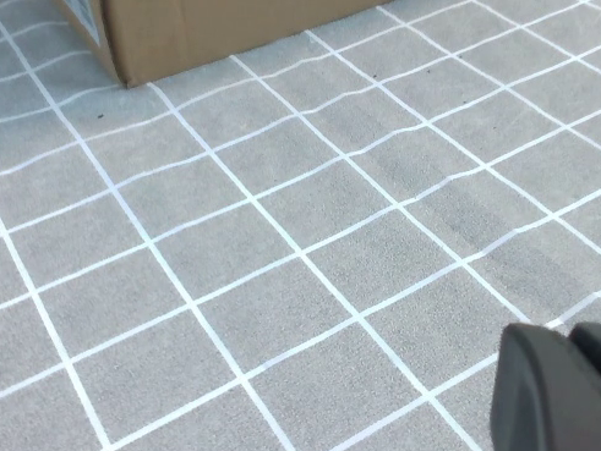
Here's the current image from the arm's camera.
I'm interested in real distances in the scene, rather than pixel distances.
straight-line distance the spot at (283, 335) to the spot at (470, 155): 127 mm.
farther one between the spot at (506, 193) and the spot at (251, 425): The spot at (506, 193).
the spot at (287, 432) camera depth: 236 mm.
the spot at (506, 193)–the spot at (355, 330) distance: 97 mm.
